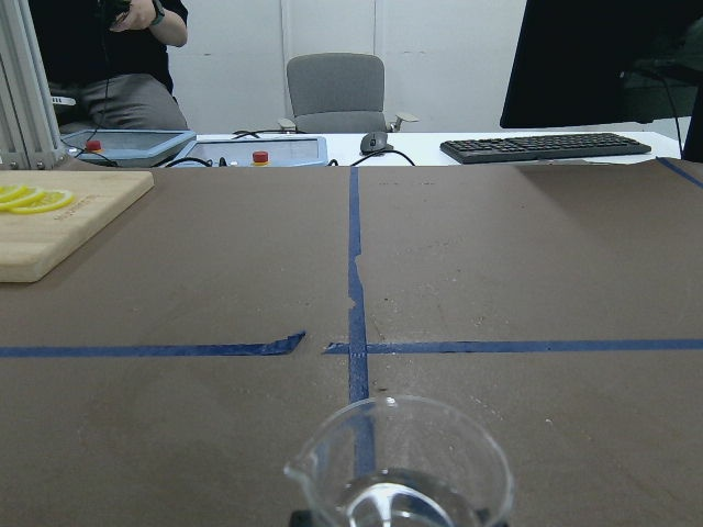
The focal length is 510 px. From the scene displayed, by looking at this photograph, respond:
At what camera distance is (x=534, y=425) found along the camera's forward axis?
24.9 centimetres

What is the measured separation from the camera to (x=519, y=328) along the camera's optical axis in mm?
325

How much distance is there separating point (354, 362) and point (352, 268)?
0.397 feet

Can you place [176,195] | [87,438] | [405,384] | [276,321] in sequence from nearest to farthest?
[87,438] < [405,384] < [276,321] < [176,195]

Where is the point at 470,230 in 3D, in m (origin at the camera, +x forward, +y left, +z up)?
(0.473, -0.110, 0.030)

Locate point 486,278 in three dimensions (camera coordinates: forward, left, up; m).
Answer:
(0.386, -0.101, -0.013)

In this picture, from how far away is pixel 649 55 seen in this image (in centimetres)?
72.2

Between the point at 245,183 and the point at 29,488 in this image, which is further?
the point at 245,183

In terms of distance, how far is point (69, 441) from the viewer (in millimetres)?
239

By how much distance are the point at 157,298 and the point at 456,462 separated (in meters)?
0.238

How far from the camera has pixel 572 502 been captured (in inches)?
8.24

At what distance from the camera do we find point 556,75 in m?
0.685

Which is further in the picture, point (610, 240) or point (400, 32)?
point (400, 32)

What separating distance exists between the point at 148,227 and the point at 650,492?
432 millimetres

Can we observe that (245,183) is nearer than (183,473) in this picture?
No

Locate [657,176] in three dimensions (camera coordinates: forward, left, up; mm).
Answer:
(628, -377, 106)

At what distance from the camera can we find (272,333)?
321 millimetres

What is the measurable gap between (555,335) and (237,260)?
0.245 meters

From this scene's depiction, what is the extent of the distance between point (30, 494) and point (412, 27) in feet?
8.125

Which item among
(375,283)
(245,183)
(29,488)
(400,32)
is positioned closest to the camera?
(29,488)

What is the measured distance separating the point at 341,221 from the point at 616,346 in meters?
0.269

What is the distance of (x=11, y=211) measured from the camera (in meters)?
0.461

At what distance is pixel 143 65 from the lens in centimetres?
157.5
